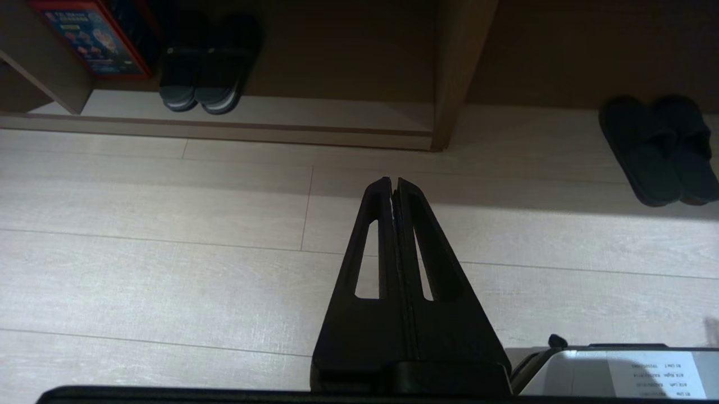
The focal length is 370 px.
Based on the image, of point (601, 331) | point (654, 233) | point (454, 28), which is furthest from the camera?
point (654, 233)

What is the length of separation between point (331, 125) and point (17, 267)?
71.0 centimetres

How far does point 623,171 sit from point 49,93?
1.216 metres

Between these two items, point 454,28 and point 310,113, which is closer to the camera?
point 454,28

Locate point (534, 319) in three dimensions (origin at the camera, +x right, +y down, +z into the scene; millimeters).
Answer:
(322, 214, 678)

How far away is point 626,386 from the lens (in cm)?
41.6

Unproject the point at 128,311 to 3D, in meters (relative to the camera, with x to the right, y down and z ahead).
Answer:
(-0.456, 0.208, 0.706)

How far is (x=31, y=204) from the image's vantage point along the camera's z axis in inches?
31.41

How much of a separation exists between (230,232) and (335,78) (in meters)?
0.405

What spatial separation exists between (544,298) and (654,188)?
337mm

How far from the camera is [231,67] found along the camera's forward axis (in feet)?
2.623

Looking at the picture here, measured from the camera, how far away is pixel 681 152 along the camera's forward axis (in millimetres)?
772

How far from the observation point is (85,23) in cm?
70.1

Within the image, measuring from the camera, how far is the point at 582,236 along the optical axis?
0.736m

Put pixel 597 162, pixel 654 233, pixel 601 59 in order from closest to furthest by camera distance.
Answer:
pixel 654 233, pixel 597 162, pixel 601 59

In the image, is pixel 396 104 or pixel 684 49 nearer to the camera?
pixel 396 104

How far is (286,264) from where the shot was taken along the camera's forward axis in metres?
0.733

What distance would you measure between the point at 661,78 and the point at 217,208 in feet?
3.560

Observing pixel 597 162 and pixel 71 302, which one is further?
pixel 597 162

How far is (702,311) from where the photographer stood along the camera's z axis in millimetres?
672

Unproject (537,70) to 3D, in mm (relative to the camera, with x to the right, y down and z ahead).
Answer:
(431, -329, 893)

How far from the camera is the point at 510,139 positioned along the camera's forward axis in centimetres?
82.5

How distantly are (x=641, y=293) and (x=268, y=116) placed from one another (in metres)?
0.822
